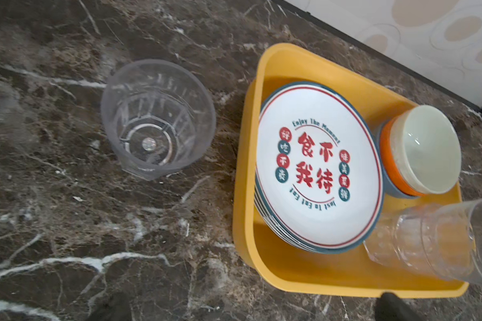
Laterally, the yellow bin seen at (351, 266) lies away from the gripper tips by 13.3 centimeters to the right.
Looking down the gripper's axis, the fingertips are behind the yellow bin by 19.5 centimeters.
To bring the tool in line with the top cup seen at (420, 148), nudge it right.
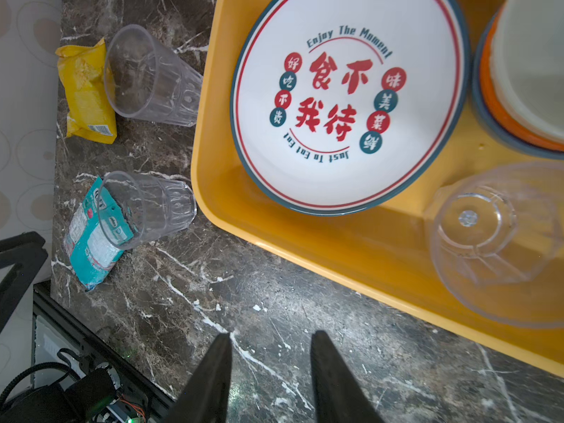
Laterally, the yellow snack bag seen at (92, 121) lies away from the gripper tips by 27.9 centimeters to the left.
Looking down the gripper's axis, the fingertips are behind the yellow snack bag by 33.3 centimeters.
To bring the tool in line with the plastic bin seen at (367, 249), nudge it right.
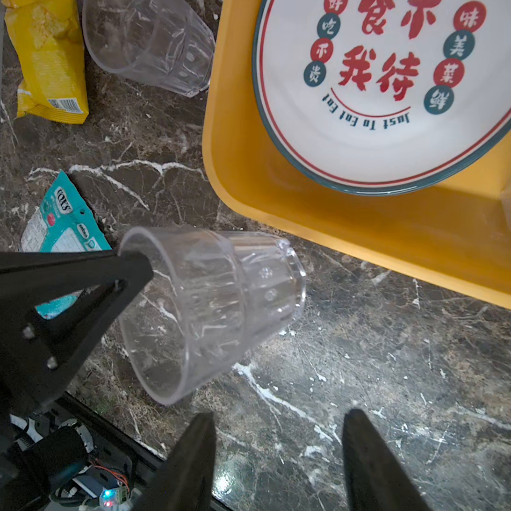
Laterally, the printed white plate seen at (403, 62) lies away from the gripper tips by 9.0 centimeters to the right.
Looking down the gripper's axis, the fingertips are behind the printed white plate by 19.2 centimeters.
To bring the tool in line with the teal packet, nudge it left.
